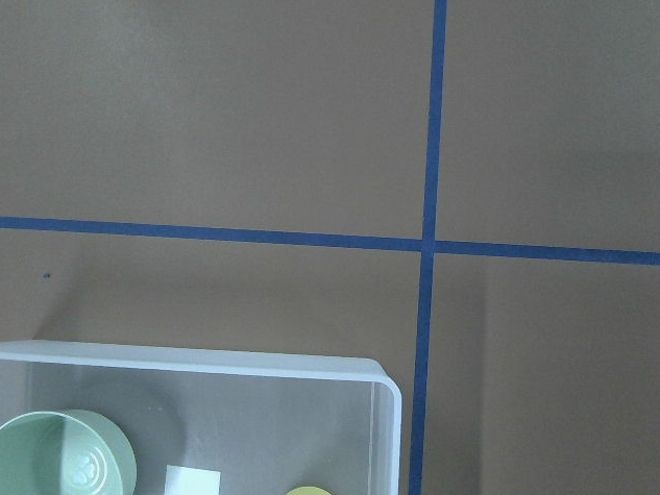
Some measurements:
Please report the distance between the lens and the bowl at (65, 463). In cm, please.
It's 40 cm away.

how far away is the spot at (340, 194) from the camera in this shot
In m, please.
The camera is 0.39 m from the spot at (340, 194).

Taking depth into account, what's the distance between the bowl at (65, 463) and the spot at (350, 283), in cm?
~28 cm

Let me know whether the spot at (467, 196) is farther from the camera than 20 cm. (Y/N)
Y.

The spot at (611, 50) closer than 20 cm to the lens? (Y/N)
N.

